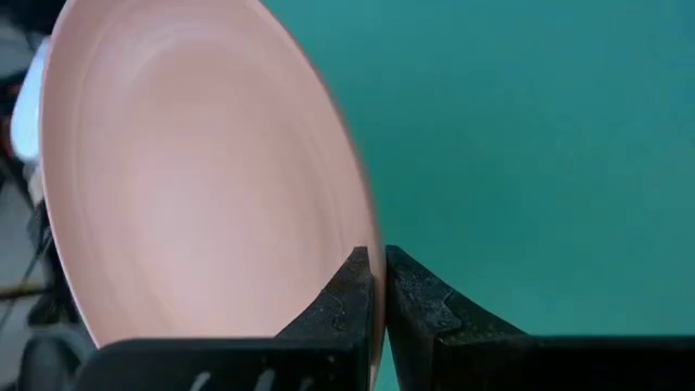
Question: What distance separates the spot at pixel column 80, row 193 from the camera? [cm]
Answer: Depth: 17.9cm.

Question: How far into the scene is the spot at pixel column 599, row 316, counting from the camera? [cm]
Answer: About 18.3cm from the camera.

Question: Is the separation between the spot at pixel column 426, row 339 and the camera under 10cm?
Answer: yes

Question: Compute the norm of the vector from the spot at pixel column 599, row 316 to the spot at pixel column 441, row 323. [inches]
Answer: Somewhere around 6.8in.

